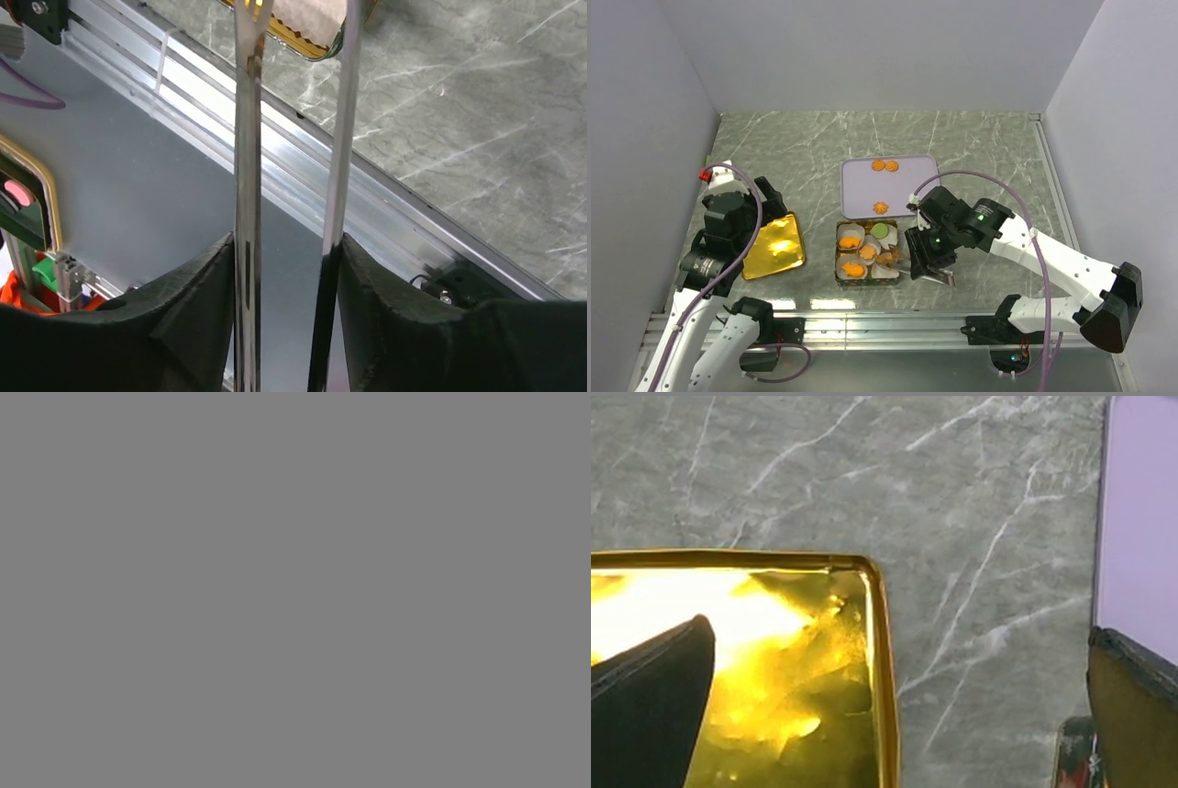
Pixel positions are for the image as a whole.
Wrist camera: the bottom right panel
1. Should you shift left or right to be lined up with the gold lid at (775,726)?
left
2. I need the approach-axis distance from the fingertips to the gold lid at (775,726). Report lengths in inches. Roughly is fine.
3
